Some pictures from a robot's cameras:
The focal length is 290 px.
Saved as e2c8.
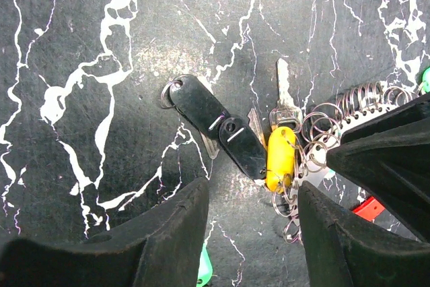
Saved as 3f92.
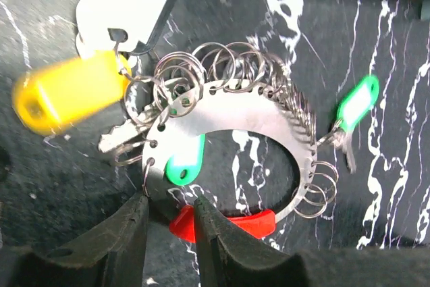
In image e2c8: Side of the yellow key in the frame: right.
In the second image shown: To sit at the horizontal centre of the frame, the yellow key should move right.
